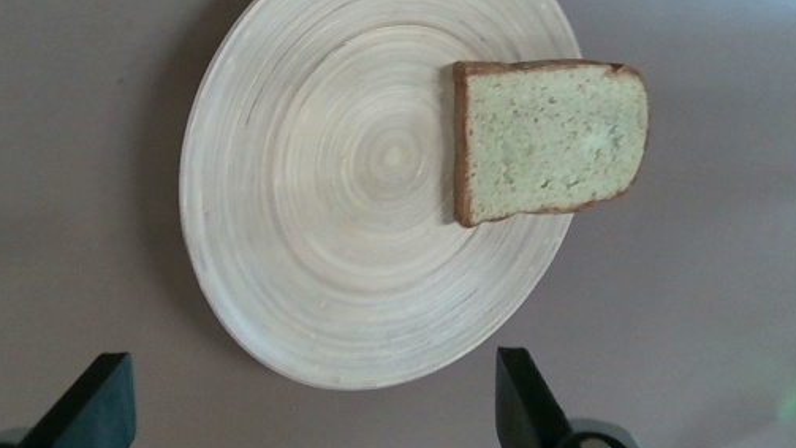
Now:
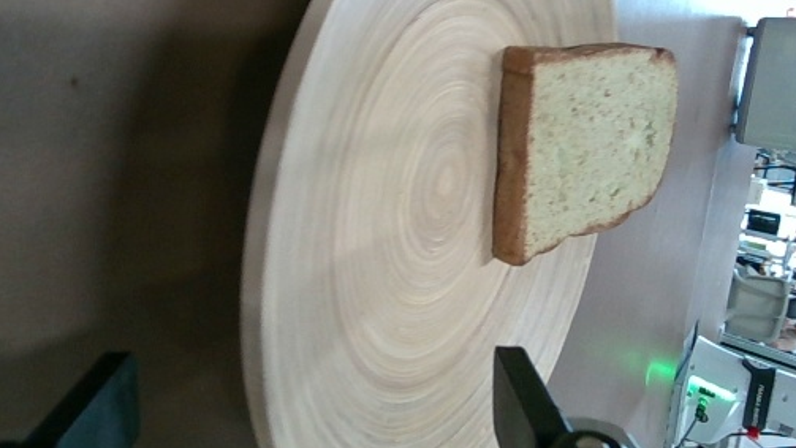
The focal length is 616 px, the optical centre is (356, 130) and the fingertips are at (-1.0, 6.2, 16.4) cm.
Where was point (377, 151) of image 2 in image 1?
[315, 128]
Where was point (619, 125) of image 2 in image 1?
[571, 127]
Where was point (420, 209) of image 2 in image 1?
[364, 172]
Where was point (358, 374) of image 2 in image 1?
[297, 267]
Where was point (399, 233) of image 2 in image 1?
[343, 185]
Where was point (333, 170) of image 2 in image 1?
[266, 135]
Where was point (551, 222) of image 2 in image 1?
[498, 198]
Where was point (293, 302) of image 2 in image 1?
[223, 202]
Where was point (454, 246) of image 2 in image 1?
[407, 204]
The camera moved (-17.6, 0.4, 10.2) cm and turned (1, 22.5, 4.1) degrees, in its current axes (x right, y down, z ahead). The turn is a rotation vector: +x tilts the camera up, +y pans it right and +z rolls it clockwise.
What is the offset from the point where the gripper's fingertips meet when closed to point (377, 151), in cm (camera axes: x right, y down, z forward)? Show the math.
Match in image 1: (315, 128)
Lens distortion: small
Corrected for the turn = (315, 128) rotated by (-1, -22.5, -4.1) degrees = (52, 152)
Shift in x = 52 - 377 = -325 px
Pixels from centre = 52 - 356 = -304 px
Depth = (focal length * move right - pixels from centre * move ahead) / shift = (616 * (-17.6) - (-304) * 10.2) / (-325) = (-10841.6 - (-3100.8)) / (-325) = -7740.8 / (-325) = 23.8 cm
Right of the camera = (x - centre x) * depth / focal length = (377 - 356) * 23.8 / 616 = 0.8 cm
Down from the camera = (y - centre y) * depth / focal length = (151 - 130) * 23.8 / 616 = 0.8 cm
Offset = (right, down, depth) - fingertips = (0.8, 0.8, 23.8) - (-1.0, 6.2, 16.4) = (1.8, -5.4, 7.4) cm
If I closed now, would that point be between the fingertips? no
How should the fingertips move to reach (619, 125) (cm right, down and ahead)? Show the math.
Match in image 1: (571, 127)
Lens distortion: small
Corrected for the turn = (571, 127) rotated by (-1, -22.5, -4.1) degrees = (321, 132)
Shift in x = 321 - 619 = -298 px
Pixels from centre = 321 - 356 = -35 px
Depth = (focal length * move right - pixels from centre * move ahead) / shift = (616 * (-17.6) - (-35) * 10.2) / (-298) = (-10841.6 - (-357)) / (-298) = -10484.6 / (-298) = 35.2 cm
Right of the camera = (x - centre x) * depth / focal length = (619 - 356) * 35.2 / 616 = 15.0 cm
Down from the camera = (y - centre y) * depth / focal length = (125 - 130) * 35.2 / 616 = -0.3 cm
Offset = (right, down, depth) - fingertips = (15.0, -0.3, 35.2) - (-1.0, 6.2, 16.4) = (16.0, -6.5, 18.8) cm
If I closed now, would that point be between the fingertips? no
